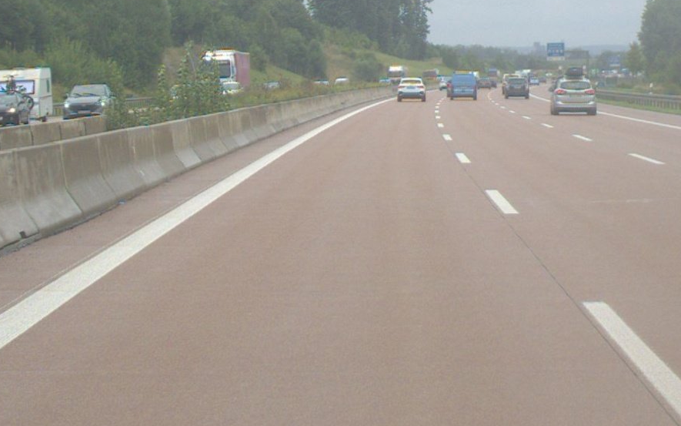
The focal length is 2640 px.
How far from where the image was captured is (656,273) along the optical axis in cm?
2006

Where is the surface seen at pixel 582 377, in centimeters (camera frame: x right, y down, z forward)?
(121, 82, 1322)

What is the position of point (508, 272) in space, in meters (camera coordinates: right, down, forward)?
(1.28, 0.45, 20.09)

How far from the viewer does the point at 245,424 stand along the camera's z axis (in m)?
11.5

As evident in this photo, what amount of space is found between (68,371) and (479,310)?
414 centimetres

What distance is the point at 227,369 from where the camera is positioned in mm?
13644

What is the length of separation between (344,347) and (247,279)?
4.73m

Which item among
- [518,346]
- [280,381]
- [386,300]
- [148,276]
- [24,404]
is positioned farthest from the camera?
[148,276]

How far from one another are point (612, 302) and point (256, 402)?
5677 millimetres

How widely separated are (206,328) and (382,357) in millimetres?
1852

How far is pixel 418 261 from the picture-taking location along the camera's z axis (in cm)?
2112

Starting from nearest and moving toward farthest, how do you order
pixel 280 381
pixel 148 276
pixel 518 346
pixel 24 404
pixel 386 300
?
pixel 24 404 → pixel 280 381 → pixel 518 346 → pixel 386 300 → pixel 148 276

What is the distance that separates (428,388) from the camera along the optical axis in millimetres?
12859

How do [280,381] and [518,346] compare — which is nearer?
[280,381]

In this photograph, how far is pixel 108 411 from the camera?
39.3 ft

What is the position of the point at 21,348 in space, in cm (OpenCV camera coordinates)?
(-174, 74, 1454)

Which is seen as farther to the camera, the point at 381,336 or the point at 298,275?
the point at 298,275

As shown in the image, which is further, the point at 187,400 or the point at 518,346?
the point at 518,346

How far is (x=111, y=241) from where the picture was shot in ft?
77.6

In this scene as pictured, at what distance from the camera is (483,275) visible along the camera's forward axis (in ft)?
65.0

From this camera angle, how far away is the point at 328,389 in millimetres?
12778

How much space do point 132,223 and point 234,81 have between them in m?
31.3

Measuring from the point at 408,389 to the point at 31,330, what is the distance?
353cm
